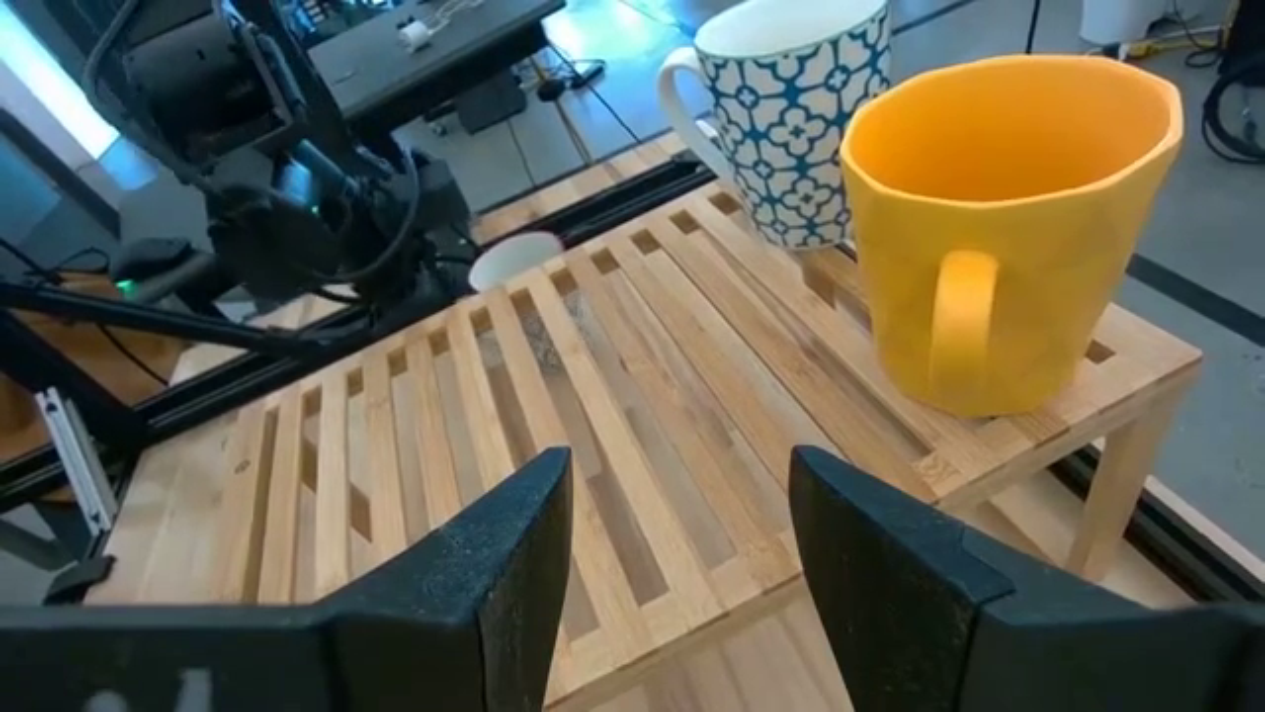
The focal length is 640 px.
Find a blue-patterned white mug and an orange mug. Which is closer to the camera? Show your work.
Blue-patterned white mug: at (793, 99), depth ≈ 26.5 cm
Orange mug: at (1009, 218), depth ≈ 16.6 cm
Comparison: 16.6 < 26.5
Answer: orange mug
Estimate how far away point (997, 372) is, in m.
0.210
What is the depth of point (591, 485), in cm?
27.1
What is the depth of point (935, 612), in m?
0.065
